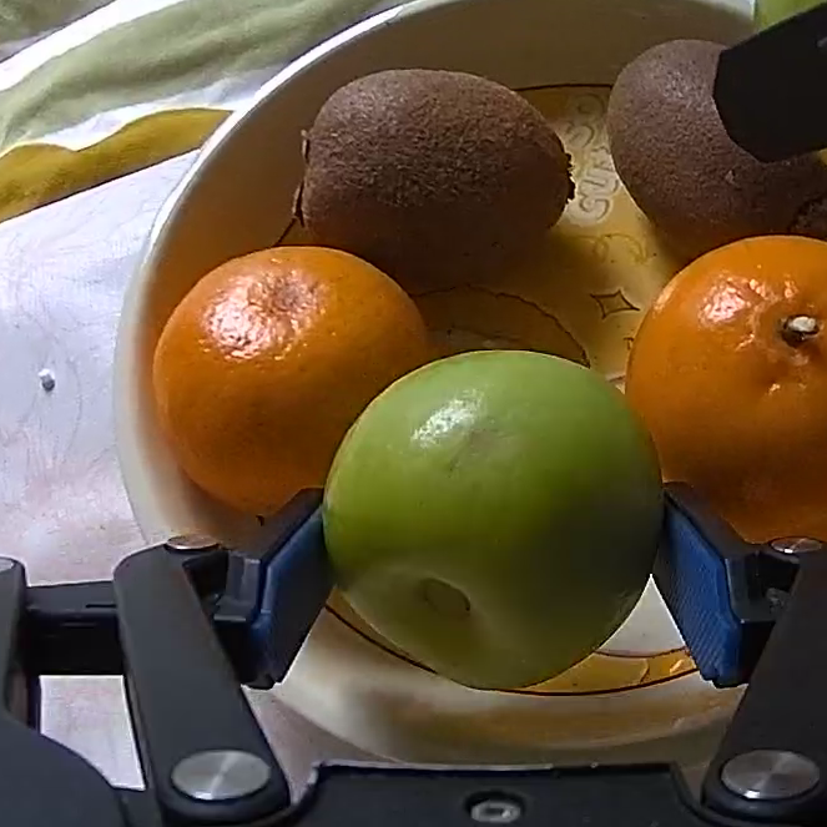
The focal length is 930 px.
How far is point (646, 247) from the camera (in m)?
0.232
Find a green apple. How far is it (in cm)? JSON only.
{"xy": [493, 498], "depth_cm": 12.7}
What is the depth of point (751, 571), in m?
0.108
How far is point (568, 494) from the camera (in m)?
0.128
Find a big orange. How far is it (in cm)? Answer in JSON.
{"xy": [783, 391], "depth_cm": 15.6}
